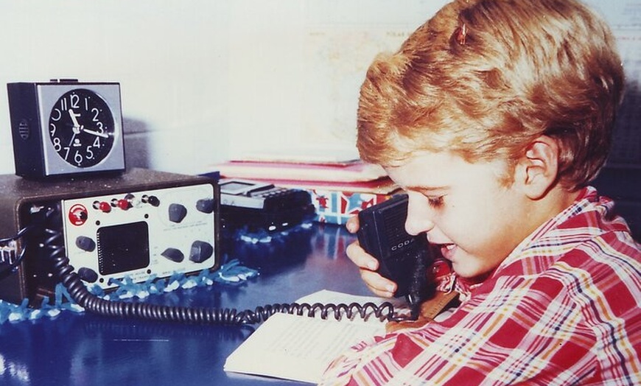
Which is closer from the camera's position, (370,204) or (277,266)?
(277,266)

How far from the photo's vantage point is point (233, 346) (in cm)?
86

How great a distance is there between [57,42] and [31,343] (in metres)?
0.73

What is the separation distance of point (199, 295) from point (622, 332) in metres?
0.66

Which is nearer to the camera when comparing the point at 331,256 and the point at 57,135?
the point at 57,135

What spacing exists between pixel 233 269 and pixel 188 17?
85 cm

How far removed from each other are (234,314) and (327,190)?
2.21 ft

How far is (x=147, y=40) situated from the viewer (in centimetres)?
155

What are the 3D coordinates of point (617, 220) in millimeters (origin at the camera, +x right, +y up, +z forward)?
(385, -36, 795)

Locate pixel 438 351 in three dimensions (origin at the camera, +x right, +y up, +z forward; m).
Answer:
(0.12, -0.17, 0.64)

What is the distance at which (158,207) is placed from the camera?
106 centimetres

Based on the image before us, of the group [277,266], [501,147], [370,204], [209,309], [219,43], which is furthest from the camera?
[219,43]

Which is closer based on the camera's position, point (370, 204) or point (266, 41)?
point (370, 204)

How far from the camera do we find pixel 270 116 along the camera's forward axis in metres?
1.90

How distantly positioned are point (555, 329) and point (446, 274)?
20.0 inches

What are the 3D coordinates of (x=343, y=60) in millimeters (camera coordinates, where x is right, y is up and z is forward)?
(68, 391, 1810)

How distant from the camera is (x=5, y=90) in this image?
122 centimetres

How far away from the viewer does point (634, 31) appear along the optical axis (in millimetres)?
1573

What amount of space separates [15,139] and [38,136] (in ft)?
0.21

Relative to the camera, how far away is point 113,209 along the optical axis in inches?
39.9

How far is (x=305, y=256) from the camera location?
1.30 m

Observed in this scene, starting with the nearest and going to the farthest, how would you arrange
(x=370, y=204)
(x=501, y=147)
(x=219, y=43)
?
(x=501, y=147), (x=370, y=204), (x=219, y=43)

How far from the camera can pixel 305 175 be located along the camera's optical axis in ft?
5.25
